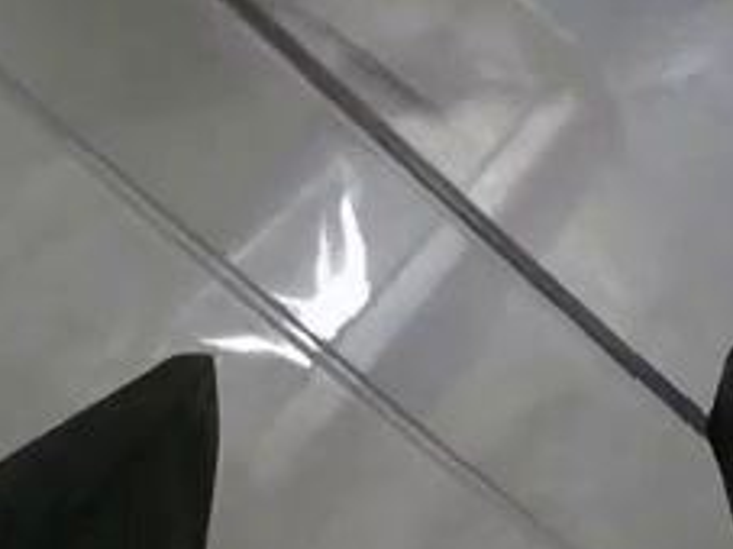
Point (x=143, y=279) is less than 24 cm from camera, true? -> yes
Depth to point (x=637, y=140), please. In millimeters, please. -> ~218 mm
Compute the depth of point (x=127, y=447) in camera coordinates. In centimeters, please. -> ~8.1 cm
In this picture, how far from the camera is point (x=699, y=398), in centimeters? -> ~21.1 cm
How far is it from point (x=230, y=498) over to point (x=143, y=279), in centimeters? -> ~3.8 cm
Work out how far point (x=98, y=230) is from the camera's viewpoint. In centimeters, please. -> ~17.2 cm
